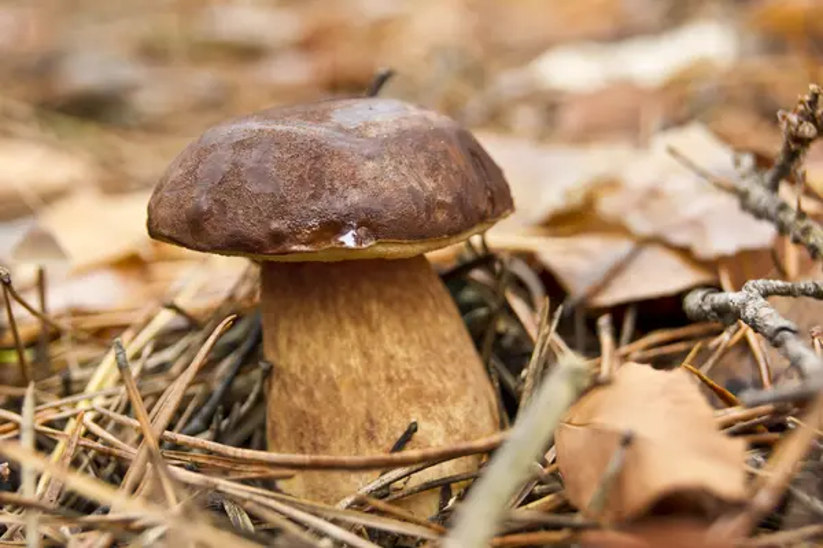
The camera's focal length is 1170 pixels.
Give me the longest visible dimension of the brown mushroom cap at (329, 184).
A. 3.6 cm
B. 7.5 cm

B. 7.5 cm

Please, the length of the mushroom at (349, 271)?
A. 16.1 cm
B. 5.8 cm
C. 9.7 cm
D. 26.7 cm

C. 9.7 cm

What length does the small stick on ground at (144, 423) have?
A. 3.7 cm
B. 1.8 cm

A. 3.7 cm

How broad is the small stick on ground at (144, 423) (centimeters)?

0.2 cm.

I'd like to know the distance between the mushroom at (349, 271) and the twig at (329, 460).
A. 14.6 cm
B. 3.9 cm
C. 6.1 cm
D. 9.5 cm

C. 6.1 cm

